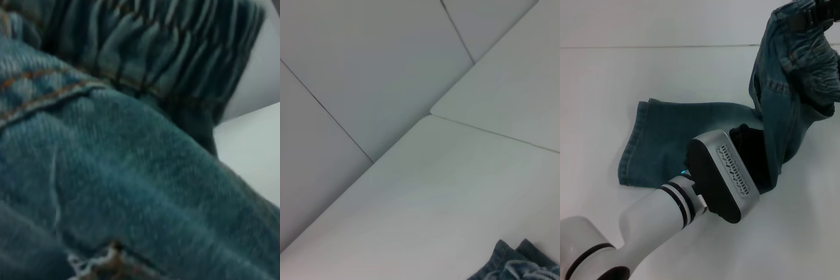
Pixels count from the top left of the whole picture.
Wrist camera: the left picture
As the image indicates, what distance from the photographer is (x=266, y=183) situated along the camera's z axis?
1.540ft

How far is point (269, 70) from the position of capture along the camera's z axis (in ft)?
2.213

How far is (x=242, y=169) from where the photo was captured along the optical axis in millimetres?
528

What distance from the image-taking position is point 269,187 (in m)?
0.460

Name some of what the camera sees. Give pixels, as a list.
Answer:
- elastic band (145, 31)

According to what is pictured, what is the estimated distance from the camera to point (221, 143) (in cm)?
63.4
